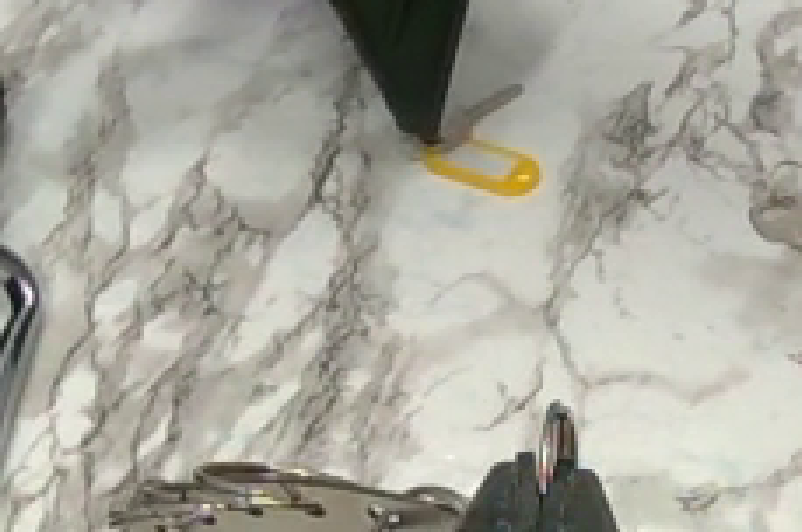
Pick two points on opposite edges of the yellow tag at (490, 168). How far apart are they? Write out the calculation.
Physical size: about 4.6 cm
Edges: (429, 151), (537, 181)
Apparent size = sqrt((537 - 429)^2 + (181 - 151)^2) = 112 px
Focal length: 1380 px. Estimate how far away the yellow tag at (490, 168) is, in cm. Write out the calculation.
Distance = focal length * physical size / apparent size = 1380 * 4.6 / 112 = 56.7 cm
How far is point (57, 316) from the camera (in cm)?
48.5
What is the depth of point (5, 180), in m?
0.529
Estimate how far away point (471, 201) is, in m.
0.522
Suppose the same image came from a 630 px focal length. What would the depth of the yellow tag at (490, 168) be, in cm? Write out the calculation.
Distance = focal length * physical size / apparent size = 630 * 4.6 / 112 = 25.9 cm
